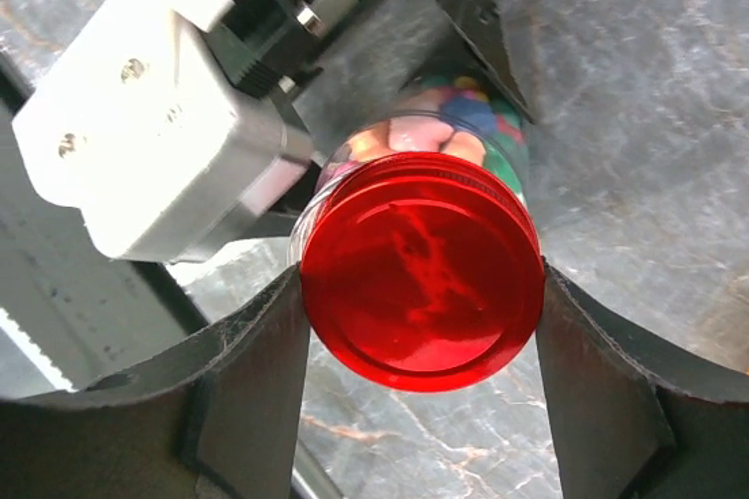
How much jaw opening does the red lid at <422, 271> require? 6.1 cm.
